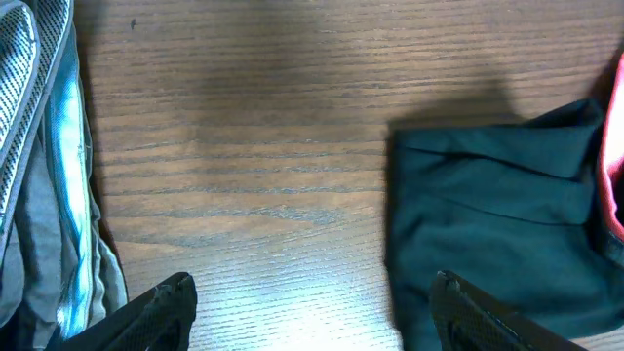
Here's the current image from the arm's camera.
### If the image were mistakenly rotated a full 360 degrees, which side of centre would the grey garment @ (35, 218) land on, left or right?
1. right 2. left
2. left

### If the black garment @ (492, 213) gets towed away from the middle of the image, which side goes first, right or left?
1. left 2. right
2. right

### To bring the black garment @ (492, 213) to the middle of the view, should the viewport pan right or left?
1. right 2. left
1. right

